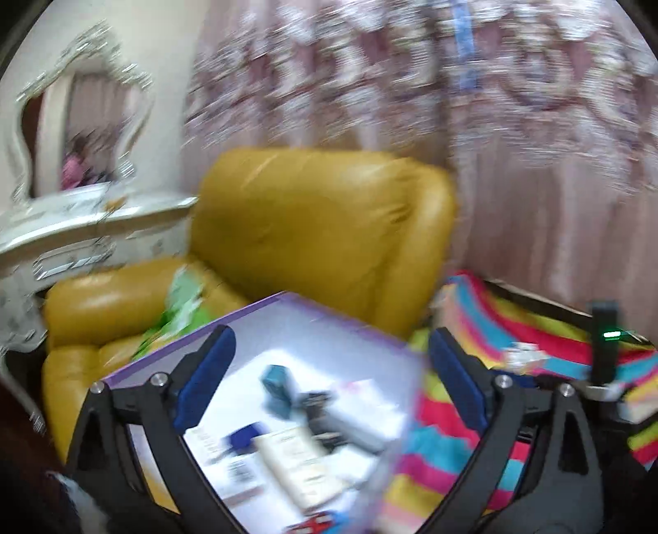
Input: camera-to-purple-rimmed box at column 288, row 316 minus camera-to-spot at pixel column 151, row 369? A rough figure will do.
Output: The range offset of the purple-rimmed box at column 288, row 316 beyond the spot at pixel column 151, row 369 is 20 cm.
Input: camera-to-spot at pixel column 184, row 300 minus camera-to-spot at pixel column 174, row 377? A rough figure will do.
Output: The range offset of the spot at pixel column 184, row 300 beyond the spot at pixel column 174, row 377 is 51 cm.
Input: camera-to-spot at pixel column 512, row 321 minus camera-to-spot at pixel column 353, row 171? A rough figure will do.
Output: The range offset of the spot at pixel column 512, row 321 beyond the spot at pixel column 353, row 171 is 9 cm.
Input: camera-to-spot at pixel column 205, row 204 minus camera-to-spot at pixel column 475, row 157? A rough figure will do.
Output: The range offset of the spot at pixel column 205, row 204 beyond the spot at pixel column 475, row 157 is 17 cm.
